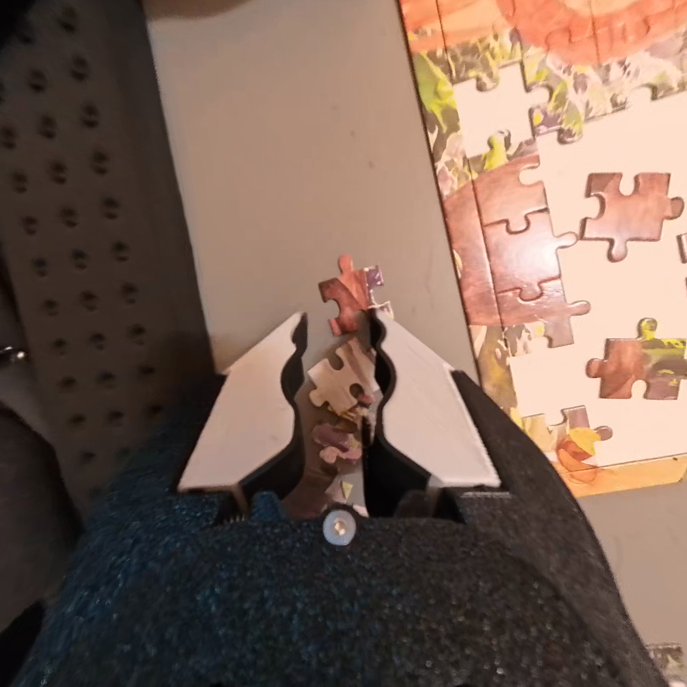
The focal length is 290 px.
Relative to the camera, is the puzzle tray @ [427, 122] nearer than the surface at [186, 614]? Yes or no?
No

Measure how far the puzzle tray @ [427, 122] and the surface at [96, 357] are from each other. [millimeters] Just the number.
210

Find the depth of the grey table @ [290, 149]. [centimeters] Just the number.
15.2

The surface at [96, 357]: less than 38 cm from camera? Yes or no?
Yes

